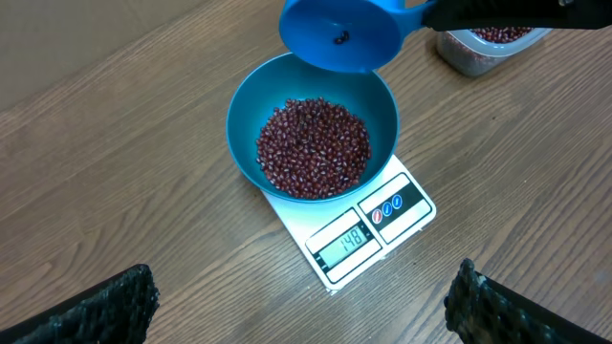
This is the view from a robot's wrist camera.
Compared with the jaws, the white scale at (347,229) is off to the right.
The blue bowl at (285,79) is located 29.2 cm from the end effector's fingertips.
The forward offset of the white scale from the gripper's fingertips along the gripper's axis is 21.0 cm.
